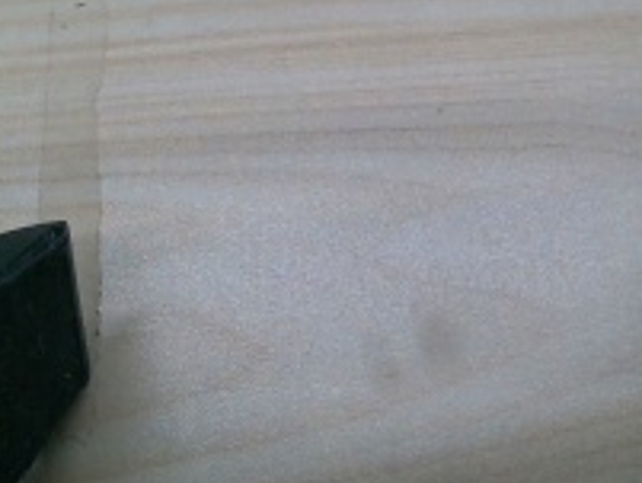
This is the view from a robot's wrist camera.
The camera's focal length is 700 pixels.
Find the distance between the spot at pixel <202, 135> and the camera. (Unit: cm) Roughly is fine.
Approximately 11 centimeters.
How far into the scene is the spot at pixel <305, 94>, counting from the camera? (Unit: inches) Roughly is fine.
Approximately 5 inches.
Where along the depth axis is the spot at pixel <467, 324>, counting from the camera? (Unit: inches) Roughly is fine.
Approximately 4 inches.
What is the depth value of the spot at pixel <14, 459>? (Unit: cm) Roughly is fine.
Approximately 7 centimeters.
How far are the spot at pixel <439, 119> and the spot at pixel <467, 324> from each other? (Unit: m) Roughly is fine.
Approximately 0.04 meters.
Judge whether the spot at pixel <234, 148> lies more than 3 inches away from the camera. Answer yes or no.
Yes.
